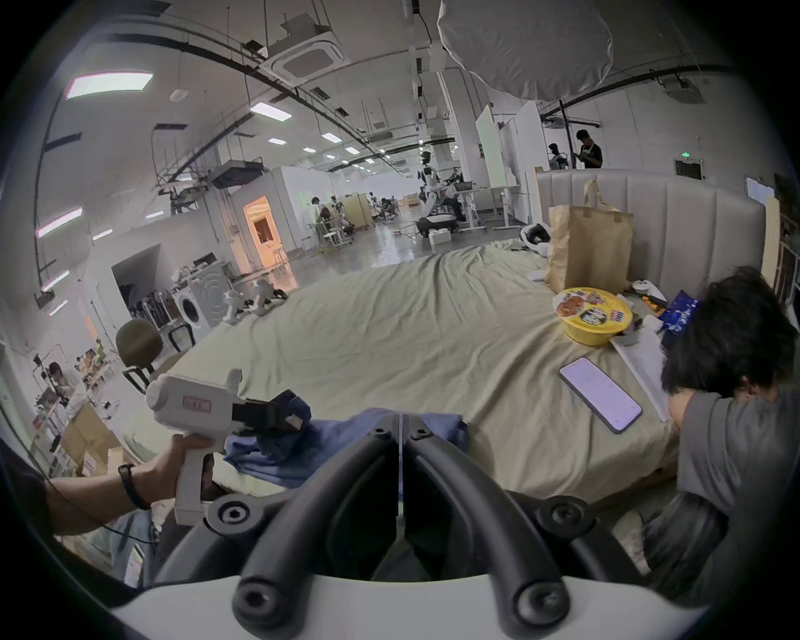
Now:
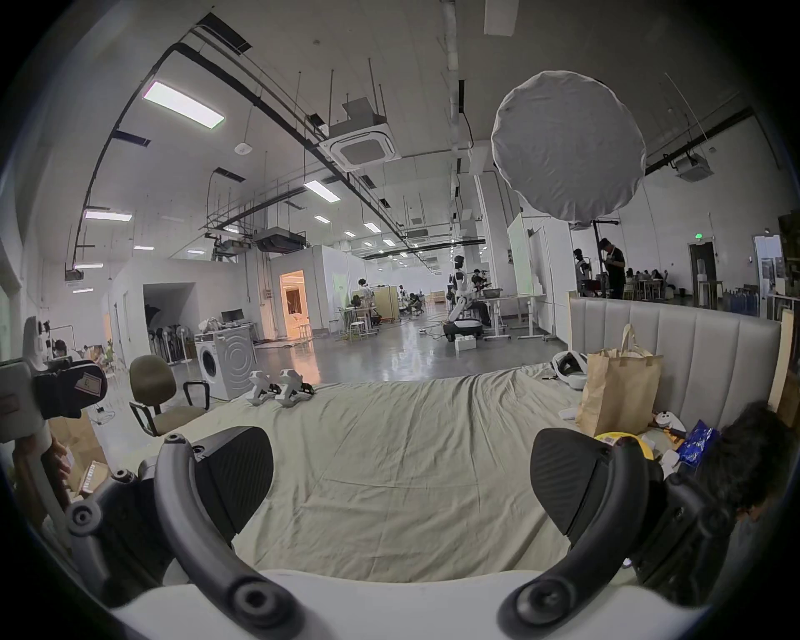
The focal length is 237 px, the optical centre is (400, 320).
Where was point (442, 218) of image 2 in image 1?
[407, 119]
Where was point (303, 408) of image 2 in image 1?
[276, 312]
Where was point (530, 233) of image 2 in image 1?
[500, 125]
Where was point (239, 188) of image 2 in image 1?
[184, 136]
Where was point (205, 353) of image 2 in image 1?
[184, 301]
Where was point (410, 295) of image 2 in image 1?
[382, 200]
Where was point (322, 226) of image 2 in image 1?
[278, 148]
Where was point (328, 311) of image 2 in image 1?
[299, 230]
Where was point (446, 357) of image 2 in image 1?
[422, 252]
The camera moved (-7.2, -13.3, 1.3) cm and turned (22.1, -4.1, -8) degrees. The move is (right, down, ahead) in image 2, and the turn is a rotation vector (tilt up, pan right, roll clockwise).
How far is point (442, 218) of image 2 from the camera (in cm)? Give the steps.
Match in image 1: (407, 119)
Lens distortion: too large to triangulate
Depth by eye: about 737.3 cm
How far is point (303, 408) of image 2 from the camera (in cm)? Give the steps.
Match in image 1: (276, 312)
Lens distortion: too large to triangulate
Depth by eye: about 101.7 cm
